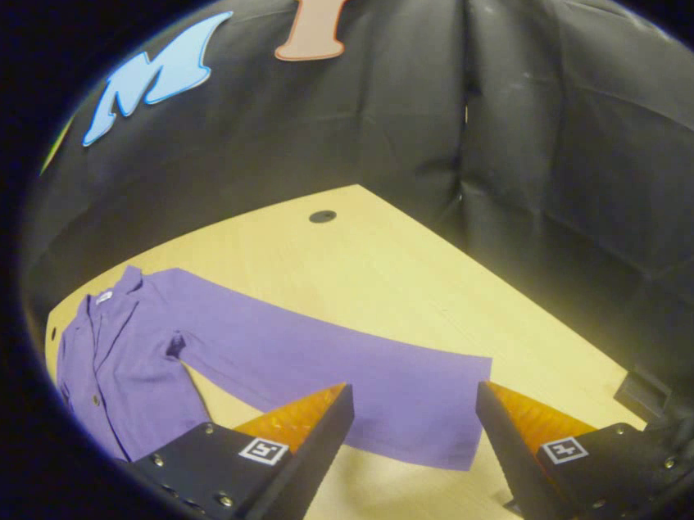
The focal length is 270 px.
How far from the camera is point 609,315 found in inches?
13.34

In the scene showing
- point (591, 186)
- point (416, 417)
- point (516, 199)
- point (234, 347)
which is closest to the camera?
point (416, 417)

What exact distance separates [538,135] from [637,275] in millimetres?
459

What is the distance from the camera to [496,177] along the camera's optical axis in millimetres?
579

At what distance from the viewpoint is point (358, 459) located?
0.184m

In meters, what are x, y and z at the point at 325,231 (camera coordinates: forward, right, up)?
(0.512, -0.043, 0.063)

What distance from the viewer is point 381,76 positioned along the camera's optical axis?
1.336 ft

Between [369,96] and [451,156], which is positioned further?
[451,156]

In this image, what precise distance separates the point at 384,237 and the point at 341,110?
33.4 cm

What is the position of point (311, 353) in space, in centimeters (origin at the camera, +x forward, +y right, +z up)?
(30.1, -4.8, -12.6)

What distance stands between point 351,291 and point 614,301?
0.543 metres

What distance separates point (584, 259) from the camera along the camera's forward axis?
16.01 inches

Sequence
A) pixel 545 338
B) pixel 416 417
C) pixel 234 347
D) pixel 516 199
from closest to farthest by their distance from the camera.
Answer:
1. pixel 416 417
2. pixel 545 338
3. pixel 234 347
4. pixel 516 199

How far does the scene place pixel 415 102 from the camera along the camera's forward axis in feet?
1.459

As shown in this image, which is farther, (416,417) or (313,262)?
(313,262)

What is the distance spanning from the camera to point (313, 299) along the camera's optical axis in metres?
0.384

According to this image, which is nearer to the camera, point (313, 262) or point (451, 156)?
point (313, 262)

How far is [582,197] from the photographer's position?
40.3cm

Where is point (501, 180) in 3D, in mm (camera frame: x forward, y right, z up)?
(579, 390, 250)

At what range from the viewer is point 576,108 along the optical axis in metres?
0.351

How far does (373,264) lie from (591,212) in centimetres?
50.2

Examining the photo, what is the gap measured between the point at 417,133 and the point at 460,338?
0.480 meters

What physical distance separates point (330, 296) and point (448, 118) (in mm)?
498
